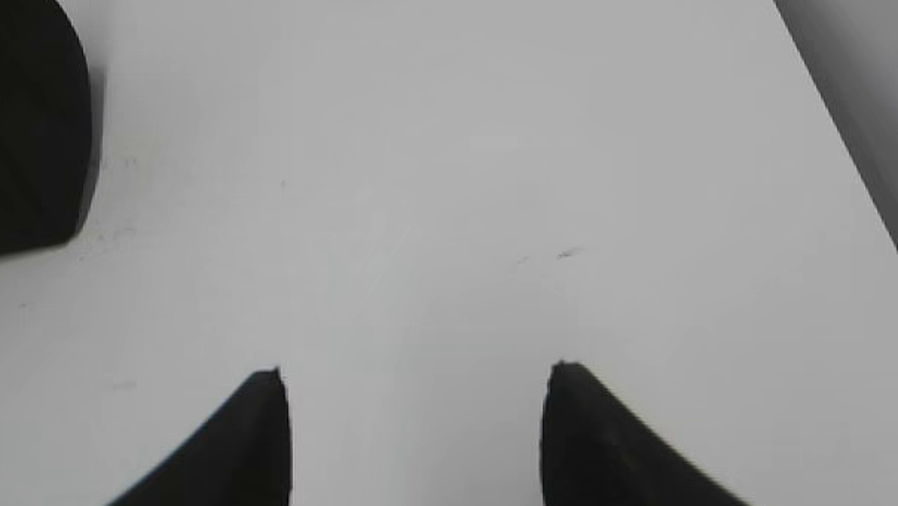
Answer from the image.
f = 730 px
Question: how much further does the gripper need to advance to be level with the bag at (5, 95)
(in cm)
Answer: 26.7

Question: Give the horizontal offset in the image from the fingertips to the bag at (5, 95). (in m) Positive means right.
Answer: -0.196

